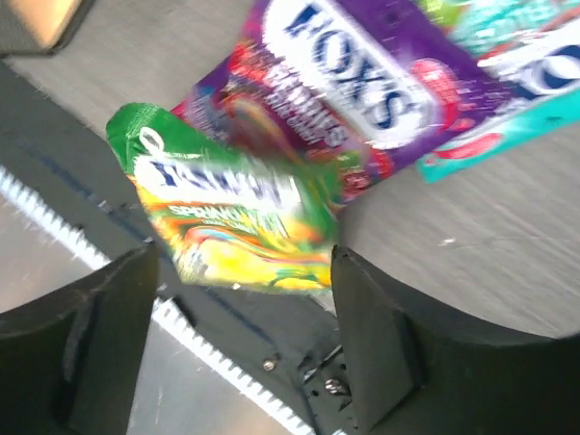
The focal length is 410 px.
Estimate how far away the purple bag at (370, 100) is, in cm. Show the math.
True span ≈ 11.6 cm
Endpoints: (246, 20), (438, 145)
Apparent span = √((438 − 246)² + (145 − 20)²) = 229 px
Depth = focal length × true span / apparent span = 410 × 11.6 / 229 = 20.8 cm
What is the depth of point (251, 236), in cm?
18.1
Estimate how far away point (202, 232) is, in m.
0.181
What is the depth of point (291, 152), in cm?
22.6
